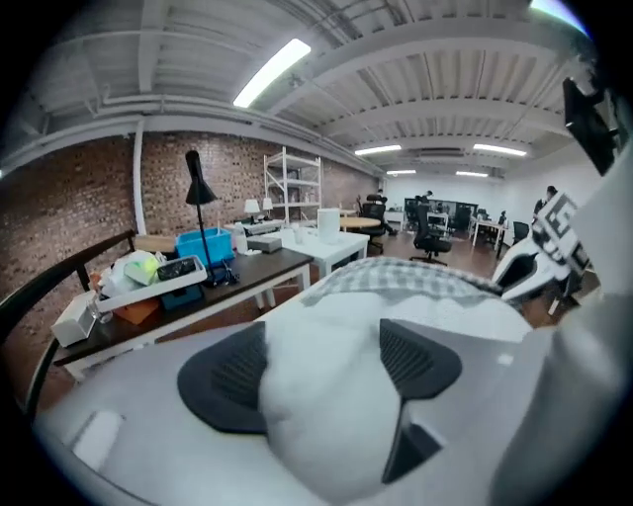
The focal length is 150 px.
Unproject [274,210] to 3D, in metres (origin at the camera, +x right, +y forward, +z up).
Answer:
(-0.970, 2.972, 0.796)

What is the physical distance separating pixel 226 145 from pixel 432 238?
3.763 m

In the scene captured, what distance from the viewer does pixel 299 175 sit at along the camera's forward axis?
328.5 centimetres

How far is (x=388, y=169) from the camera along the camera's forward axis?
523.8 cm

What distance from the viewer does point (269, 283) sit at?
609 mm

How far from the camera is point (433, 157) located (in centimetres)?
358.0

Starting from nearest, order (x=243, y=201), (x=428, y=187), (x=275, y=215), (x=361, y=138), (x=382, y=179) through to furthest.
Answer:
(x=243, y=201) < (x=275, y=215) < (x=361, y=138) < (x=428, y=187) < (x=382, y=179)

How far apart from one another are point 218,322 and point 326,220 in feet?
4.696

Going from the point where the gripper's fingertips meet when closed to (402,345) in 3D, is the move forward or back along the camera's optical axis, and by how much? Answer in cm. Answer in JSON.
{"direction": "back", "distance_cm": 4.4}

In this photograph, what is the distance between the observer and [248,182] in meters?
2.475

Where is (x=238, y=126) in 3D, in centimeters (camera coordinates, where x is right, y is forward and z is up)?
(-146.8, 201.3, 220.1)

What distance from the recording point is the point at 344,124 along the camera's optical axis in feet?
8.814

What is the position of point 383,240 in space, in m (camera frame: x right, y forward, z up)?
(1.670, 3.869, 0.234)

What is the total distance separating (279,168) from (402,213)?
4.225 metres

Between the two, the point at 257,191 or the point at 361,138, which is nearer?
the point at 257,191

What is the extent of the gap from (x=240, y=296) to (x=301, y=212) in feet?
10.388

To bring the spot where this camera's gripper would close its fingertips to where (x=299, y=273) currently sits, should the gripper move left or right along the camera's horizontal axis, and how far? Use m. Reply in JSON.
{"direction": "left", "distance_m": 0.120}

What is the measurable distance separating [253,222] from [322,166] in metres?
2.770

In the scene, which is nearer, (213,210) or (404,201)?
(213,210)

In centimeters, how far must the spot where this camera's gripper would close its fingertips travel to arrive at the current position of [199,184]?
66.0

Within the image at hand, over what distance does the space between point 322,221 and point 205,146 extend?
2503mm

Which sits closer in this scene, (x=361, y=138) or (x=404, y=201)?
(x=361, y=138)

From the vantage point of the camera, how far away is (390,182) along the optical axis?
5.301 meters

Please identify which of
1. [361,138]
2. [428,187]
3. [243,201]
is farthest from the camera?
[428,187]

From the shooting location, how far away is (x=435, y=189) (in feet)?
14.587

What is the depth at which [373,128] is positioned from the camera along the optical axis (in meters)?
3.002

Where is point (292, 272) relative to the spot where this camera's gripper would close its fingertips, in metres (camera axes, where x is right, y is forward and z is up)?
(-0.147, 0.591, -0.057)
